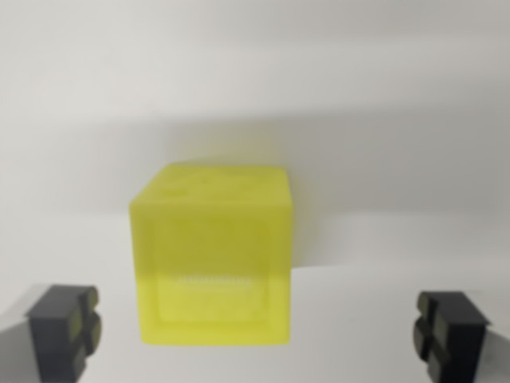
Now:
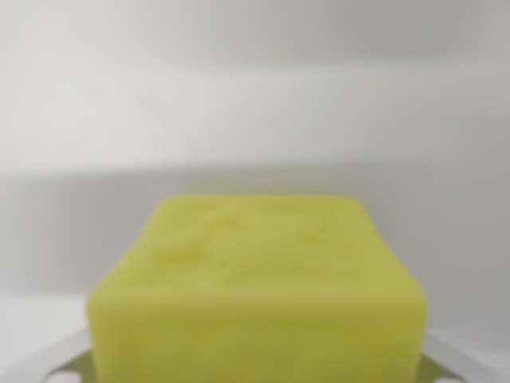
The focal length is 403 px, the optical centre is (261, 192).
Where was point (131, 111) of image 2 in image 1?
[138, 114]
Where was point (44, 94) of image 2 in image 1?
[81, 102]
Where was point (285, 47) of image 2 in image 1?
[237, 74]
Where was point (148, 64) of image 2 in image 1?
[149, 84]
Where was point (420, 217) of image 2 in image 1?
[329, 185]
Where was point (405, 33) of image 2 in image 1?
[313, 66]
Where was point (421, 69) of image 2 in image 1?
[324, 89]
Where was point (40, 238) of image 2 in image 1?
[76, 198]
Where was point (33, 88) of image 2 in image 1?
[74, 98]
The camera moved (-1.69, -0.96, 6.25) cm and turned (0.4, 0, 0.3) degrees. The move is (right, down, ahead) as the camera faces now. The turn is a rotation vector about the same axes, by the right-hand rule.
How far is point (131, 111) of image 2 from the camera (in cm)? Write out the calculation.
Same point in image 1: (138, 114)
Lens distortion: small
With the camera's turn undone = (138, 114) rotated by (-0.4, 0, -0.3) degrees = (138, 118)
Parallax in x = 138 - 131 = 7 px, too small to triangulate
Depth: about 11.6 cm
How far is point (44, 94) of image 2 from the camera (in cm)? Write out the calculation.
Same point in image 1: (81, 102)
Lens distortion: small
With the camera's turn undone = (81, 102) rotated by (-0.4, 0, -0.3) degrees = (81, 106)
Parallax in x = 81 - 44 = 37 px
Pixels from centre = 81 - 261 = -180 px
Depth = (focal length * move right - pixels from centre * move ahead) / parallax = (403 * (-1.69) - (-180) * 6.25) / 37 = (-681.07 - (-1125)) / 37 = 443.93 / 37 = 12.0 cm
